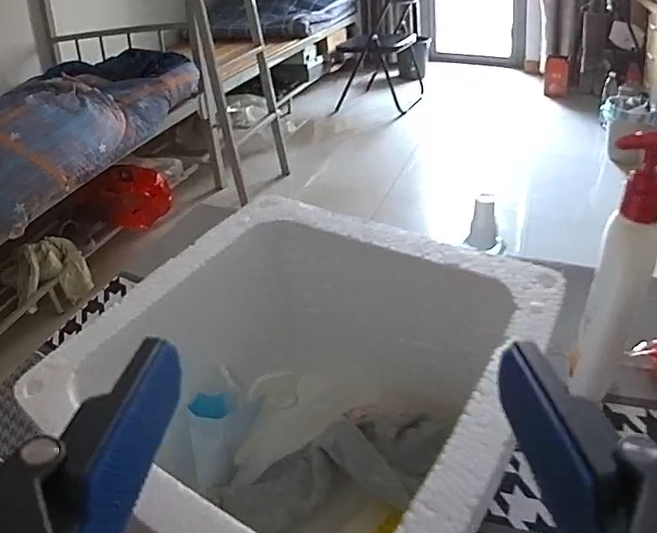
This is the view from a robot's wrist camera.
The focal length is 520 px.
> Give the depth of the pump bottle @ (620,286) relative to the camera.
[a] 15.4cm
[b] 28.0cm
[b]
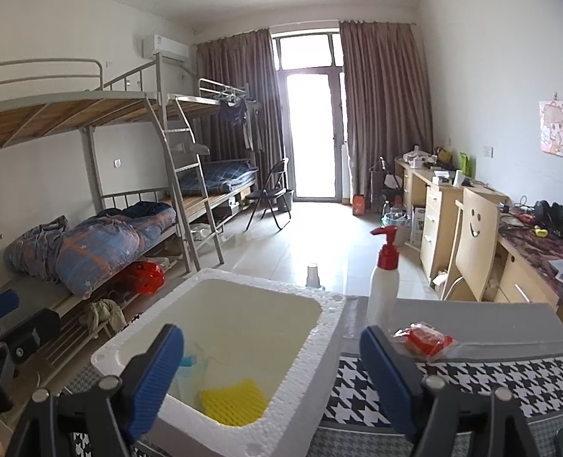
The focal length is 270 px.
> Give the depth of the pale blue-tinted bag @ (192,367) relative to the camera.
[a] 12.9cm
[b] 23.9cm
[b]
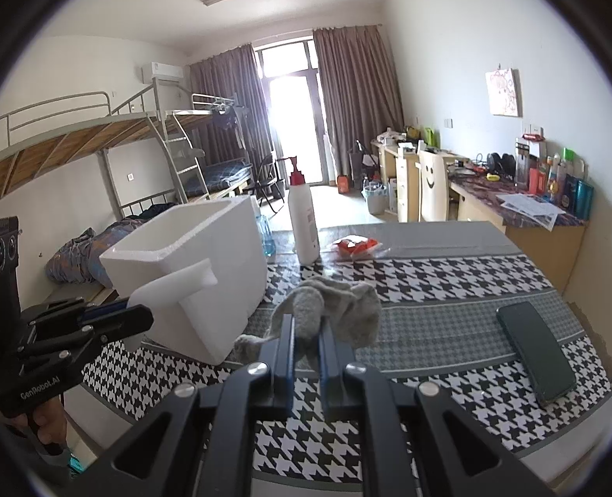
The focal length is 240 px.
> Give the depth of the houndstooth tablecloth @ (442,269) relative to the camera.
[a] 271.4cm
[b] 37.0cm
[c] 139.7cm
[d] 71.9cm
[b]
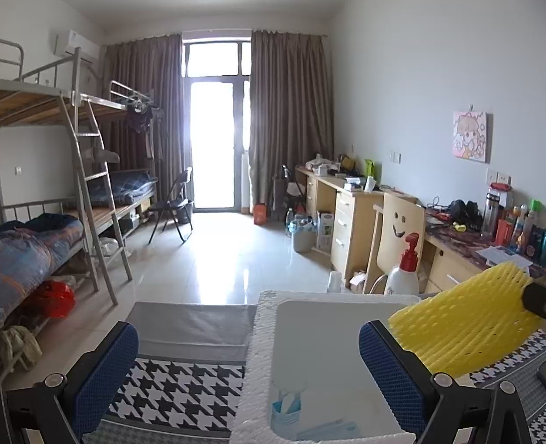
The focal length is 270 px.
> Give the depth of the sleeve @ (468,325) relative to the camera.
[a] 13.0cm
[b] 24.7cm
[a]
